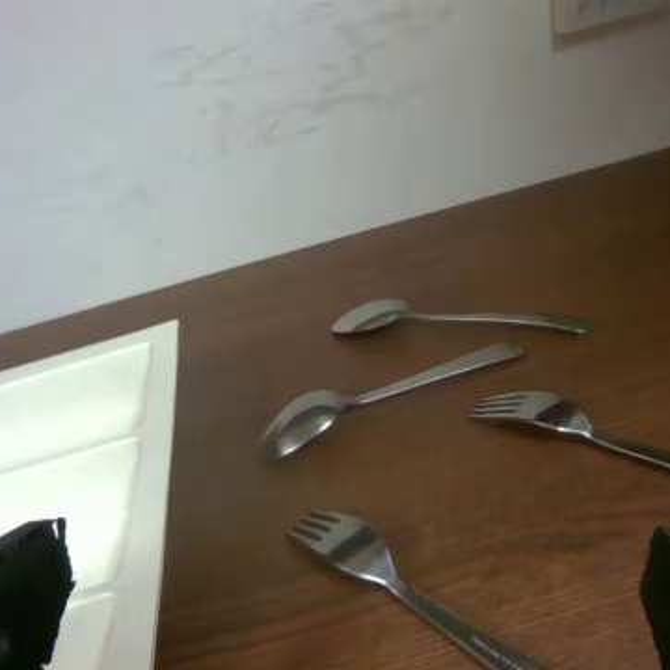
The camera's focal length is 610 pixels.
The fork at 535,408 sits twenty-eight centimetres from the gripper's fingertips.
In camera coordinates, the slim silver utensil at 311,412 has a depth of forty centimetres.
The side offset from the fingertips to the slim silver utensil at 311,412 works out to three centimetres to the left.
